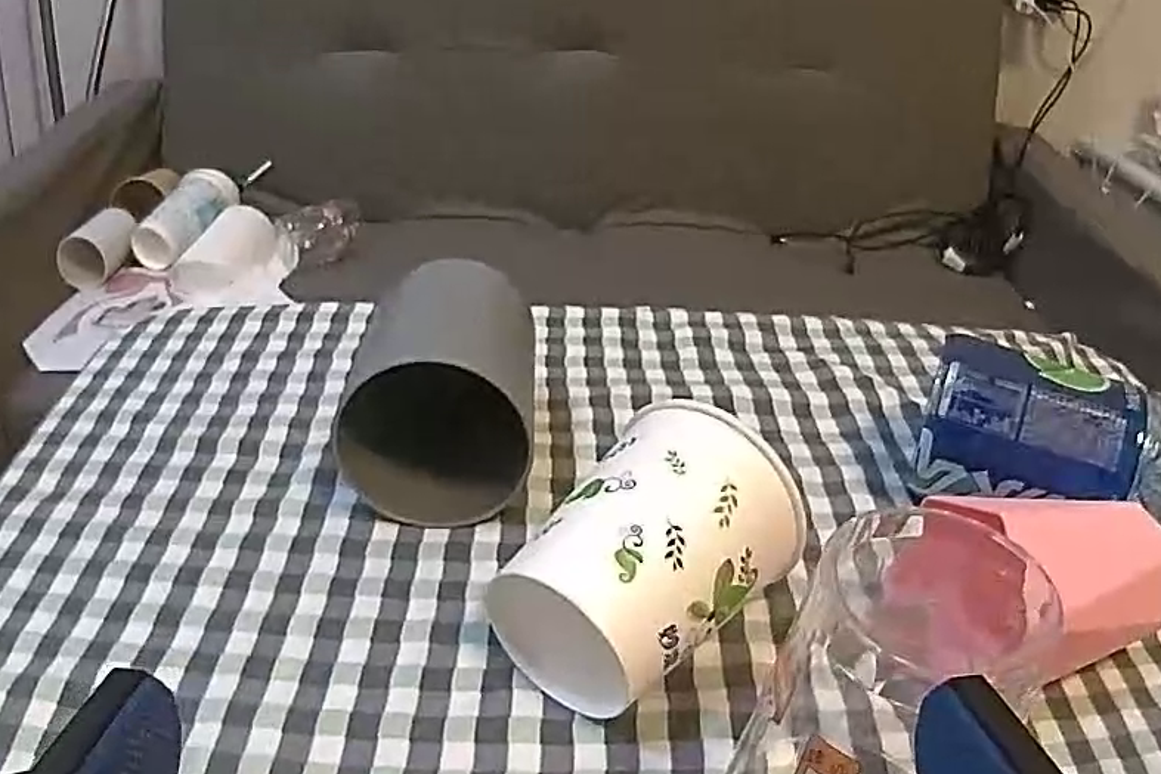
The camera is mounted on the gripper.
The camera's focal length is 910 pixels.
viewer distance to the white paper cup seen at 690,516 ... 25.2 centimeters
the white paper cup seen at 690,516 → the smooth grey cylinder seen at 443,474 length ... 13.0 centimeters
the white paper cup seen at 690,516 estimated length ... 10.0 centimeters
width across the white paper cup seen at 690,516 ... 5.7 centimeters
